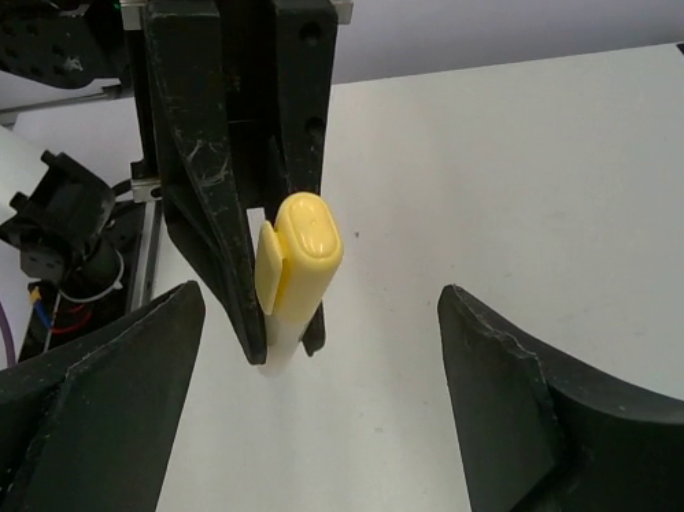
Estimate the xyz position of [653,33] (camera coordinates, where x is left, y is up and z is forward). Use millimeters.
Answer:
(-432, 309, 726)

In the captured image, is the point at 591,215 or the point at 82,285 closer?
the point at 82,285

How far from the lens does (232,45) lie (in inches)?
7.12

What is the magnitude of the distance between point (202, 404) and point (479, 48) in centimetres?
57.6

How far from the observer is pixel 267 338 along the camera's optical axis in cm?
19.2

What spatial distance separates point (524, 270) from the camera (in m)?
0.51

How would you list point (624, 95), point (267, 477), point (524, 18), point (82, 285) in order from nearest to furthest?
point (267, 477) → point (82, 285) → point (624, 95) → point (524, 18)

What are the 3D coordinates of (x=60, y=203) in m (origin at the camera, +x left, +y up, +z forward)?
(0.225, 0.042, 0.427)

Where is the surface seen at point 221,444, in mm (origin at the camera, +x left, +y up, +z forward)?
(99, -154, 445)

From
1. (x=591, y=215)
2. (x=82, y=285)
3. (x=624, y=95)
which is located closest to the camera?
(x=82, y=285)

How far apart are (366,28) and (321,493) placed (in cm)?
55.0

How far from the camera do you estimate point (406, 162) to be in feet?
2.00

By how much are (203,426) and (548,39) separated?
65.2 centimetres

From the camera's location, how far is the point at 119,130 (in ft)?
2.25

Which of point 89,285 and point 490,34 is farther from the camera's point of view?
point 490,34

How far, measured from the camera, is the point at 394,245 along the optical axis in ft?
1.78

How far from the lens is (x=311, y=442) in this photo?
43.9cm

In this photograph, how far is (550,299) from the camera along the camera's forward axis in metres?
0.49

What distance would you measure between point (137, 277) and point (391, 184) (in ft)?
0.93

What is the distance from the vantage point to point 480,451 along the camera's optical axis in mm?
108

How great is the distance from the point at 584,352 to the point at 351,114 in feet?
1.26

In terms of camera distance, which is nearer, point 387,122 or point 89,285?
point 89,285

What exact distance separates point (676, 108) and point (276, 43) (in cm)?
62.2
